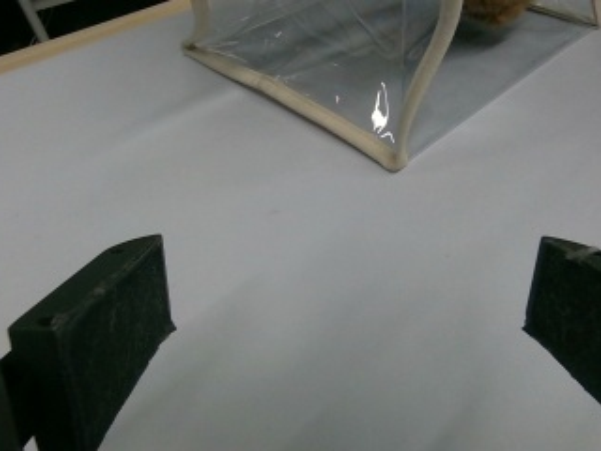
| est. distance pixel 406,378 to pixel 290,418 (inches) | 1.7 |
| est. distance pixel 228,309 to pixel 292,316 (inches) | 1.0 |
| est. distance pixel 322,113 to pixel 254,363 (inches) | 6.0 |
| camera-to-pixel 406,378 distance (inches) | 5.6 |
